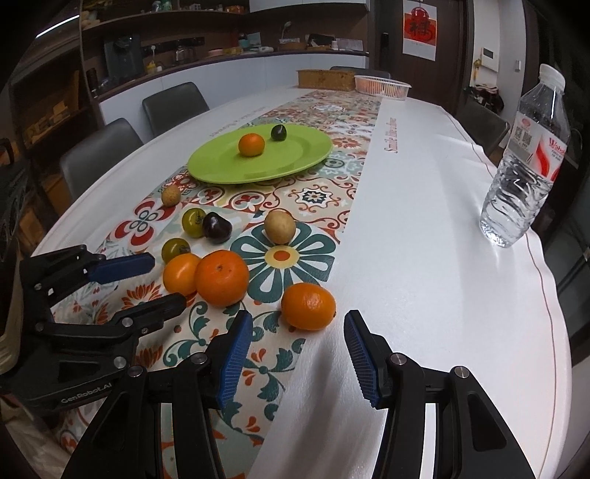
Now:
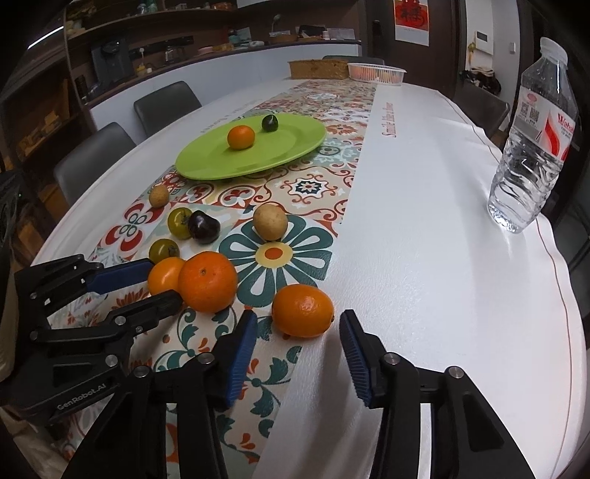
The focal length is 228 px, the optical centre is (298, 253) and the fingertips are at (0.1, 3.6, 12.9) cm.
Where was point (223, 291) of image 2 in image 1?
[237, 286]
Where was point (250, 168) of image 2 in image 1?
[260, 175]
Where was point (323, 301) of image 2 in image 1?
[327, 299]
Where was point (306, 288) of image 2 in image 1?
[312, 287]
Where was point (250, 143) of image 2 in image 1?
[260, 151]
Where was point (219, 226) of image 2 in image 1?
[231, 228]
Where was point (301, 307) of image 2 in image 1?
[308, 302]
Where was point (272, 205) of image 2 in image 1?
[281, 212]
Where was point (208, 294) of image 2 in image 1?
[223, 288]
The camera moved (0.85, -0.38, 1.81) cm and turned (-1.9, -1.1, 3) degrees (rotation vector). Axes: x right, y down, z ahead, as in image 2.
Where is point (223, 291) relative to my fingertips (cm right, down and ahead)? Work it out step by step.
In image 1: (237, 286)
Lens distortion: small
Without the rotation = (237, 286) rotated by (1.9, 1.1, -3) degrees = (244, 281)
Disparity in x = 244 − 223 = 21 px
Pixels from centre = 244 − 298 = -54 px
Depth = (focal length × move right − pixels from centre × move ahead) / disparity = (228 × 0.85 − (-54) × 1.81) / 21 = (193.8 − (-97.74)) / 21 = 291.54 / 21 = 13.9 cm
Right of the camera ≈ -4.8 cm
Down from the camera ≈ 2.4 cm
From the fingertips = (right, down, depth) − fingertips = (-4.8, 2.4, 13.9) − (0.1, 3.6, 12.9) = (-4.9, -1.2, 1.0) cm
Between the fingers? maybe
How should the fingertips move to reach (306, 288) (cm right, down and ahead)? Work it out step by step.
In image 1: (312, 287)
Lens distortion: small
Without the rotation = (312, 287) rotated by (1.9, 1.1, -3) degrees = (318, 278)
Disparity in x = 318 − 306 = 12 px
Pixels from centre = 318 − 298 = 20 px
Depth = (focal length × move right − pixels from centre × move ahead) / disparity = (228 × 0.85 − 20 × 1.81) / 12 = (193.8 − 36.2) / 12 = 157.6 / 12 = 13.1 cm
Right of the camera = (x − centre x) × depth / focal length = (306 − 298) × 13.1 / 228 = 0.5 cm
Down from the camera = (y − centre y) × depth / focal length = (288 − 253) × 13.1 / 228 = 2.0 cm
From the fingertips = (right, down, depth) − fingertips = (0.5, 2.0, 13.1) − (0.1, 3.6, 12.9) = (0.4, -1.6, 0.2) cm
Between the fingers? maybe
